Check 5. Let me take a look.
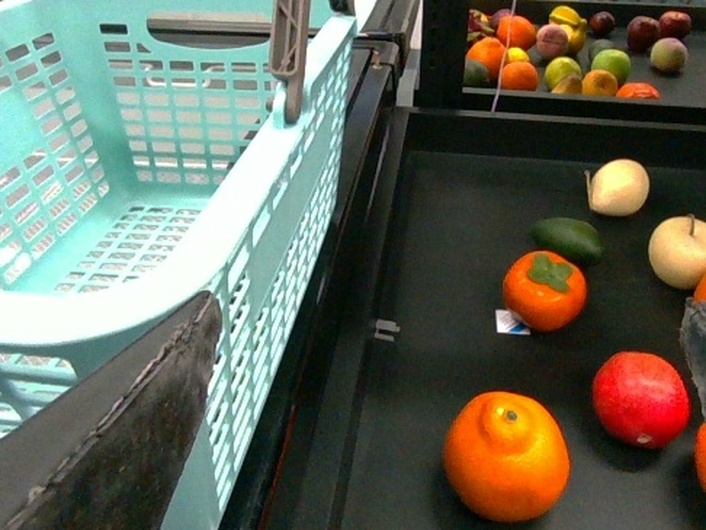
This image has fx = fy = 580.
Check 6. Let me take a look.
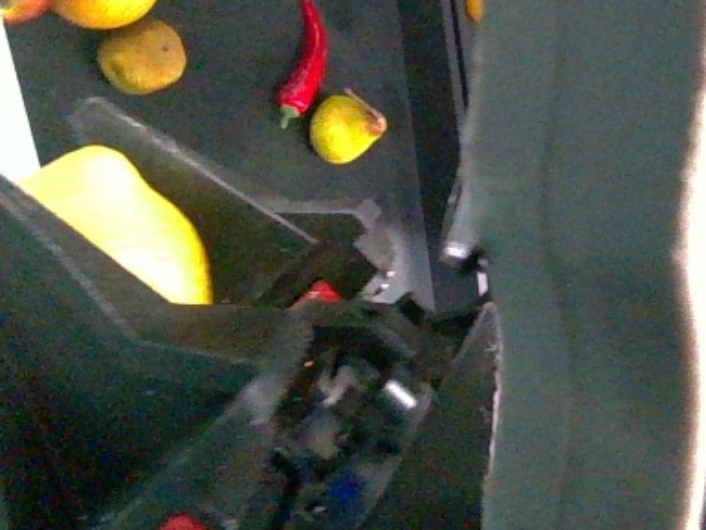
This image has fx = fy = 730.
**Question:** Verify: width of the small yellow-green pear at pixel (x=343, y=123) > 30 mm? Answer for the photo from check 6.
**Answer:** yes

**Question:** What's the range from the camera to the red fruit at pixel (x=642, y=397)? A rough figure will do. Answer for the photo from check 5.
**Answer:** approximately 488 mm

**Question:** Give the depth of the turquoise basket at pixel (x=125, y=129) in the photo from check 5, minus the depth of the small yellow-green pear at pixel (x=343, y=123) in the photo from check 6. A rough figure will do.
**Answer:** -230 mm

